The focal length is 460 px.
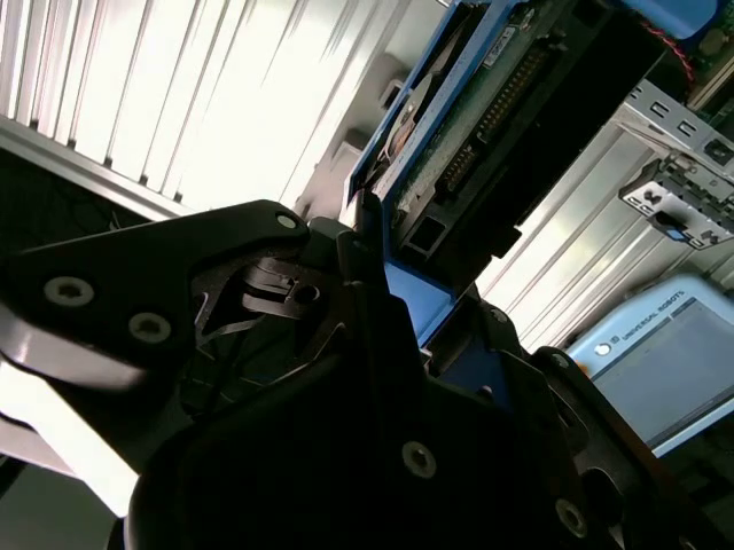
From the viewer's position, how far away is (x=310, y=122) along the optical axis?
44.7 cm

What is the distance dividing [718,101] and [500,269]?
24.9 cm

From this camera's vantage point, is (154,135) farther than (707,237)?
Yes

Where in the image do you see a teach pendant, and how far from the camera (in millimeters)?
[665,355], 531 millimeters

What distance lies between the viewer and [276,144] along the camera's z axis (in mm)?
460

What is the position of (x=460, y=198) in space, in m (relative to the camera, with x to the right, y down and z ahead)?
(0.026, -0.021, 0.126)

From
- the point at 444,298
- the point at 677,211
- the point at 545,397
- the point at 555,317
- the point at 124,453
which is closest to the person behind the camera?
the point at 124,453

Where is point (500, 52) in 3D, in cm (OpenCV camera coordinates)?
(3.6, -5.9, 12.1)

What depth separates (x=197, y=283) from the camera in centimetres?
8.7

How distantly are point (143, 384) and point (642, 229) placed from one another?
1.763 feet

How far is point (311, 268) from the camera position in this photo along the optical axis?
4.31 inches

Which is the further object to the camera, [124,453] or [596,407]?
[596,407]

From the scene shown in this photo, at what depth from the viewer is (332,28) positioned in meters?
0.403

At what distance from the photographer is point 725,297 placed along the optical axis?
0.492 metres

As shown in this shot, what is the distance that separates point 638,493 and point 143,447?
96 mm

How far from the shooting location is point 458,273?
0.135m

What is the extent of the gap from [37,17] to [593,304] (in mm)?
644

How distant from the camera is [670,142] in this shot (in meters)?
0.299
